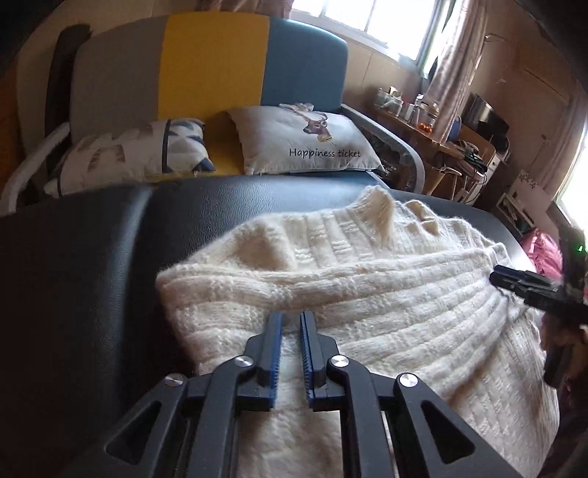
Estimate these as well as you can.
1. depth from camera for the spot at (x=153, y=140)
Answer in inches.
17.6 in
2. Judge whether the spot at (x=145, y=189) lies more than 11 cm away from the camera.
yes
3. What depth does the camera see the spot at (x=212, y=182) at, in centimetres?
23.8 cm
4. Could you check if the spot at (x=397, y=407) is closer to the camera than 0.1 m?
yes
